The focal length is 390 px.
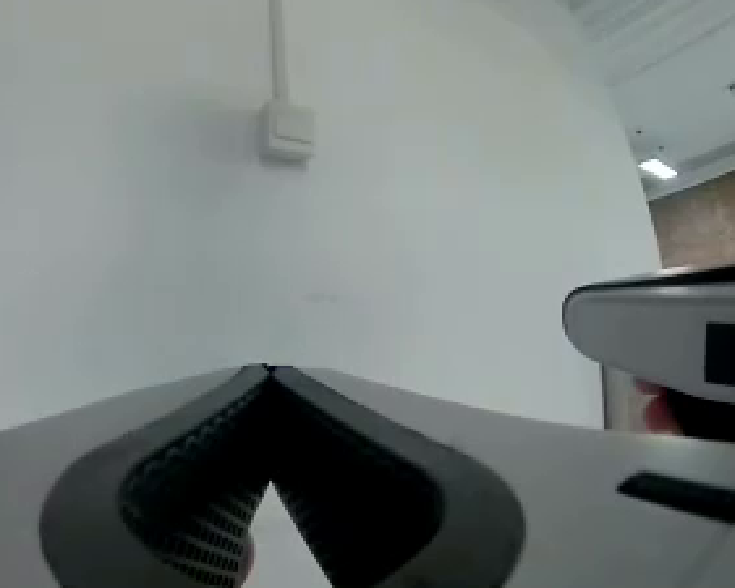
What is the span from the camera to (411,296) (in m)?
0.696

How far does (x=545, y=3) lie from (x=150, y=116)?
1850 millimetres

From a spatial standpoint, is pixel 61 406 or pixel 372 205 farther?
pixel 372 205

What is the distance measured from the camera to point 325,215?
602 mm

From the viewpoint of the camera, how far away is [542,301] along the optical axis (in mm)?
971

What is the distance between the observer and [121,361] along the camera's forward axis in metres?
0.412

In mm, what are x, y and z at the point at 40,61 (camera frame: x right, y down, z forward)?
(-423, -285, 337)

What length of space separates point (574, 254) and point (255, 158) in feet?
3.121

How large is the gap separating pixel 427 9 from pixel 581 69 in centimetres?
105.4

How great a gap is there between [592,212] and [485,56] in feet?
2.027

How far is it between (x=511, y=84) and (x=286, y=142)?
0.849 metres

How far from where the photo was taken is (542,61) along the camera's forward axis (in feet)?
4.122

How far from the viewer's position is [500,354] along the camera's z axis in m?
0.840

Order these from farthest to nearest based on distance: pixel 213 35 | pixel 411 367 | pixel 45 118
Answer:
1. pixel 411 367
2. pixel 213 35
3. pixel 45 118

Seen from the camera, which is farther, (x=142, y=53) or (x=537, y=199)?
(x=537, y=199)

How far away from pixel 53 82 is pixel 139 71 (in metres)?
0.124

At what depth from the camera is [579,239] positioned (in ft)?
3.791

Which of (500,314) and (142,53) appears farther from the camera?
(500,314)

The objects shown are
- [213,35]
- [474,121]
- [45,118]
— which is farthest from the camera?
[474,121]

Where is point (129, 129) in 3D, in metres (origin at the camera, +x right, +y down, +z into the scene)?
(-0.307, -0.204, 0.419)

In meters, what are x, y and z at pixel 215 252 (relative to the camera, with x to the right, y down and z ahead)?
(-0.195, -0.048, 0.490)

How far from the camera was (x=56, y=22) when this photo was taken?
34.5 centimetres

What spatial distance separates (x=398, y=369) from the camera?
66.6 centimetres
